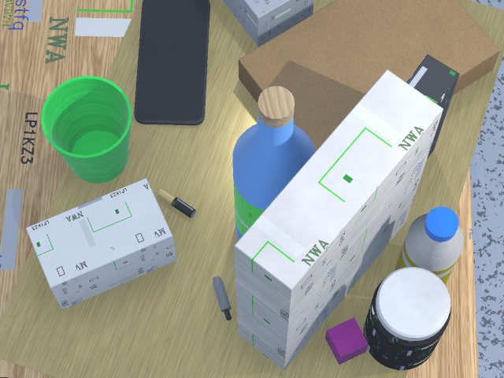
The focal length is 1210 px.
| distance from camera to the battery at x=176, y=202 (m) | 1.271 |
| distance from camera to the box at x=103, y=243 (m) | 1.184 |
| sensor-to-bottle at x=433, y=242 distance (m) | 1.121 |
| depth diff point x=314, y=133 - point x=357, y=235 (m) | 0.199 |
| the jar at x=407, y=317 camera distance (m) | 1.110 |
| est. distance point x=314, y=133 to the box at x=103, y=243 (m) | 0.250 |
